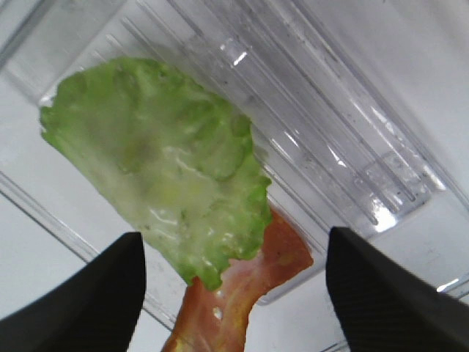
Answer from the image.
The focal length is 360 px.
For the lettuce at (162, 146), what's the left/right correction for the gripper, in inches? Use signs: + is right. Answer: -1.1
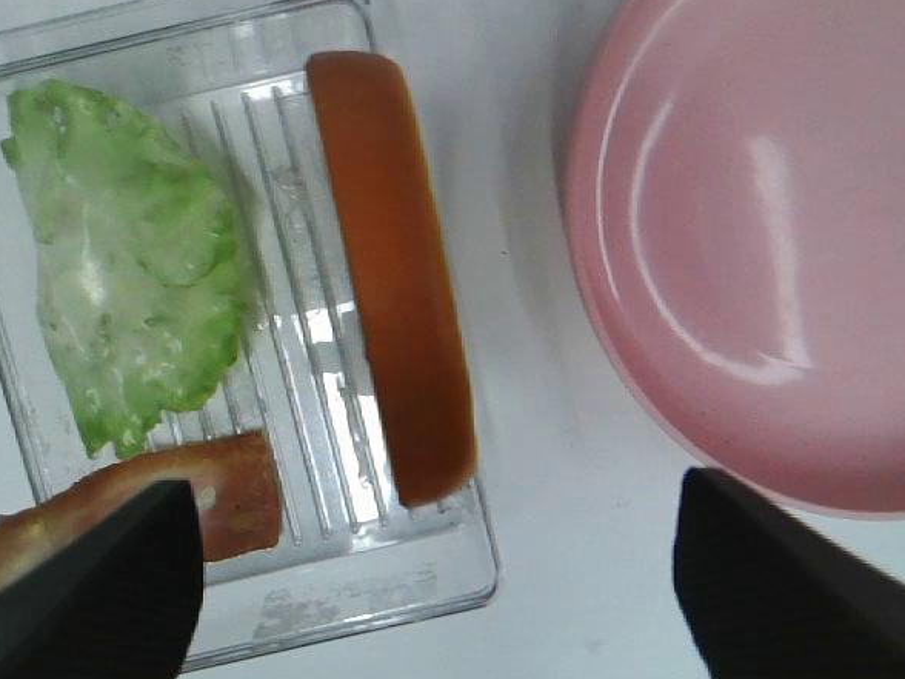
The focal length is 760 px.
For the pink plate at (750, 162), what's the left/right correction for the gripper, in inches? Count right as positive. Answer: 4.4
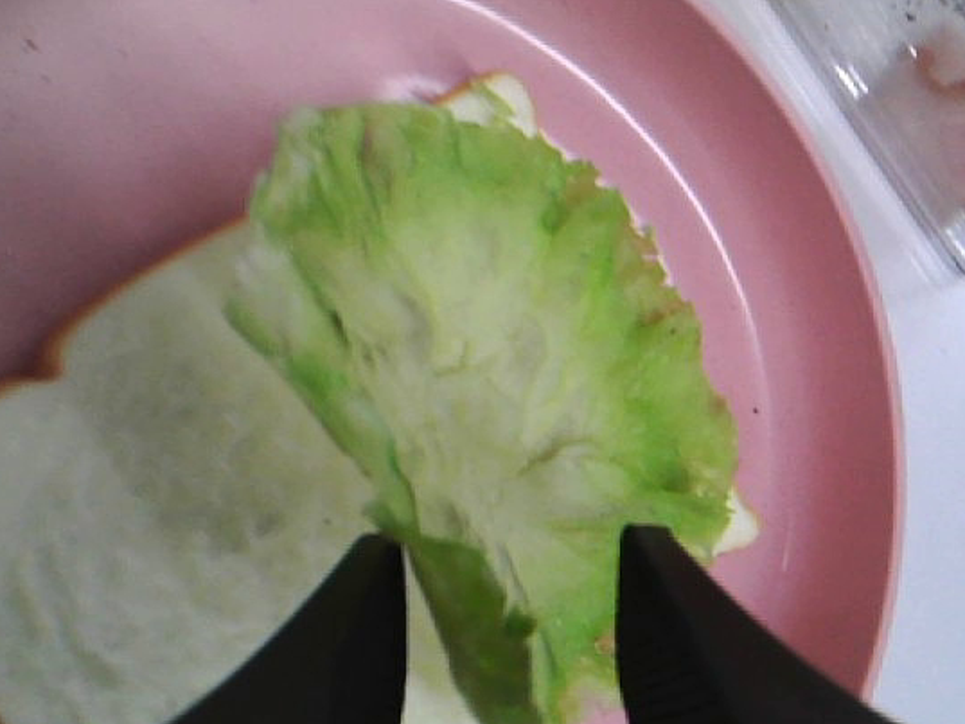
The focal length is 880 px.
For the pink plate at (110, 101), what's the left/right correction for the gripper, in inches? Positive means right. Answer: -2.6
